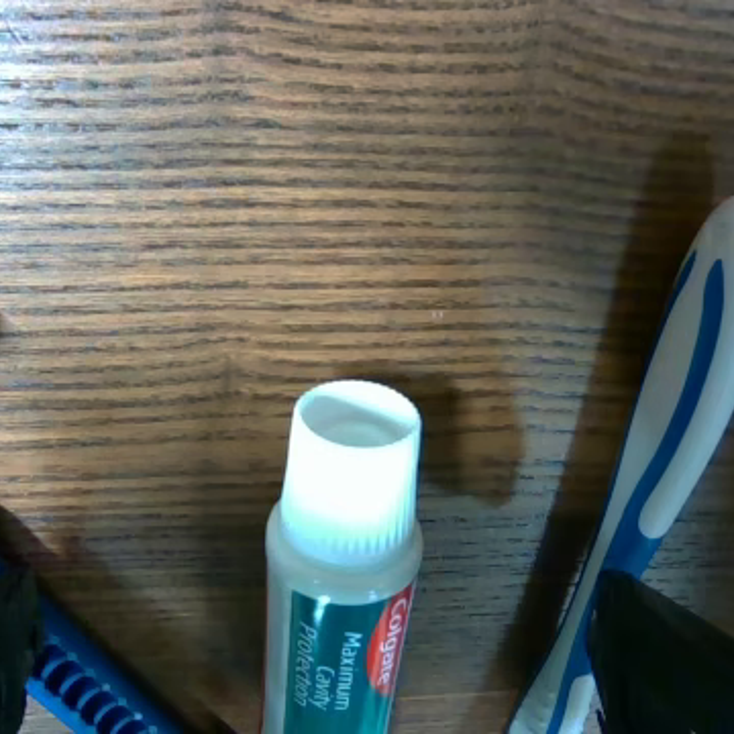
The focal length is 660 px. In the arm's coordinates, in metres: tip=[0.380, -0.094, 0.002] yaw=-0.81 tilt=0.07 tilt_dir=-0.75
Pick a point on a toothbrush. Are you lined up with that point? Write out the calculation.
Toothbrush: at (710, 329)
Spot straight below the gripper: (309, 602)
Error right in the image ≈ 0.051 m
Error up in the image ≈ 0.040 m
Image right, in the arm's axes = (cos(yaw), sin(yaw)) = (cos(-0.81), sin(-0.81)) = (0.689, -0.724)
Image up, in the arm's axes = (-sin(yaw), cos(yaw)) = (0.724, 0.689)
Move = error right × image right + error up × image up = 0.051 × (0.689, -0.724) + 0.040 × (0.724, 0.689) = (0.064, -0.009) m
Target = tip + move = (0.380, -0.094) + (0.064, -0.009) = (0.444, -0.103) m
Length of the move = √(0.064² + (-0.009)²) = 0.065 m
Lined up (within 0.02 m)? 0.065 ≥ 0.02, so no
